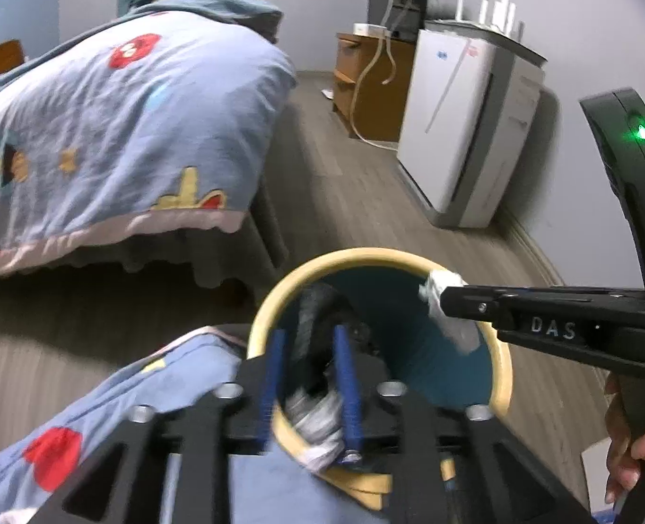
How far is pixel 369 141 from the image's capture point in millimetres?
1264

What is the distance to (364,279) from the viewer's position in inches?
13.66

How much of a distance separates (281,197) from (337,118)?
0.882 metres

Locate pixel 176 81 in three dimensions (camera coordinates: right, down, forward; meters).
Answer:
(-0.146, -0.183, 0.226)

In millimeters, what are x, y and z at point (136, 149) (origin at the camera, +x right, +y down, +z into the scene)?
(-188, -115, 236)

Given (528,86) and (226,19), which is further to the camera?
(528,86)

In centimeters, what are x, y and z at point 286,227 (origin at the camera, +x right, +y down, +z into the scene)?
(-9.7, -9.2, 77.6)

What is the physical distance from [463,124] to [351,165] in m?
0.514

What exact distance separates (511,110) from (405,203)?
0.465m

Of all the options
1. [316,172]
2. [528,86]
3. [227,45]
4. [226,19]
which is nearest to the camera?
[227,45]

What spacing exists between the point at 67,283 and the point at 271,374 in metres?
0.792

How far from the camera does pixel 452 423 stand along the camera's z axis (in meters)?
0.069

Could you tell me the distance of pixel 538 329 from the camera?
0.252ft

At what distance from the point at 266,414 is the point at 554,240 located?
901mm

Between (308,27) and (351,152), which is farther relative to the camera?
(308,27)

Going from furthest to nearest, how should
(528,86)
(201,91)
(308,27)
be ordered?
(308,27) > (528,86) > (201,91)

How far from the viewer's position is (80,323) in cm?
48.3

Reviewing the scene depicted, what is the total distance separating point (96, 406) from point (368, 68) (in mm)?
1325

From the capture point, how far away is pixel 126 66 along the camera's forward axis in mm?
238

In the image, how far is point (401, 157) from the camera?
1018 millimetres

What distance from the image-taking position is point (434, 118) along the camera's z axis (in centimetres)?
74.8

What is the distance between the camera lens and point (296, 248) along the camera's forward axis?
723 millimetres

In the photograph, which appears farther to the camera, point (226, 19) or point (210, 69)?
point (226, 19)
